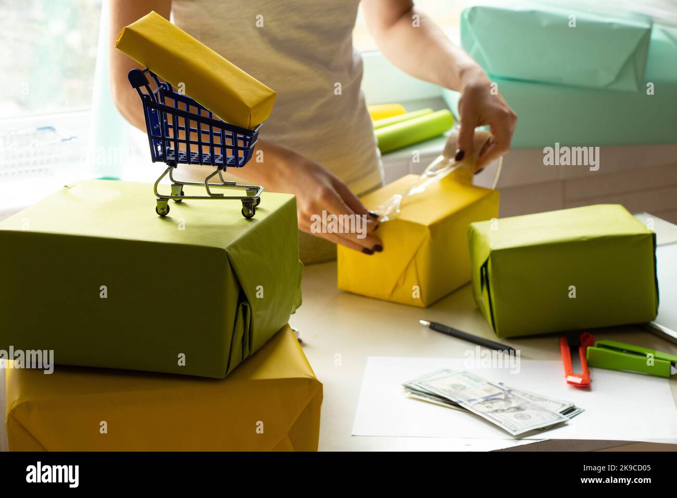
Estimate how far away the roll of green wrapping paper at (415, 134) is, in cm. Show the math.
Edge pixels: (377, 143), (454, 119)
Real size ≈ 23.9 cm
Size in pixels = sqrt((454 - 377)^2 + (143 - 119)^2) = 81 px
Focal length ≈ 740 px
Distance = focal length * real size / size in pixels = 740 * 23.9 / 81 = 218.3 cm
